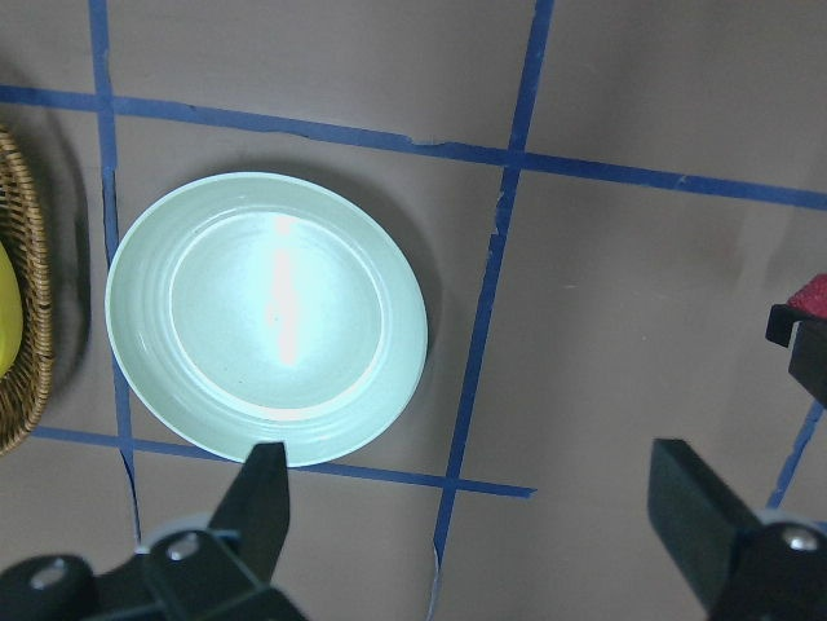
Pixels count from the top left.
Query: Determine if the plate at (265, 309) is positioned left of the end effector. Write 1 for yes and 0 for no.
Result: 1
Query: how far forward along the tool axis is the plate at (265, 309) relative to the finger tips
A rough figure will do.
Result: Approx. 23 centimetres
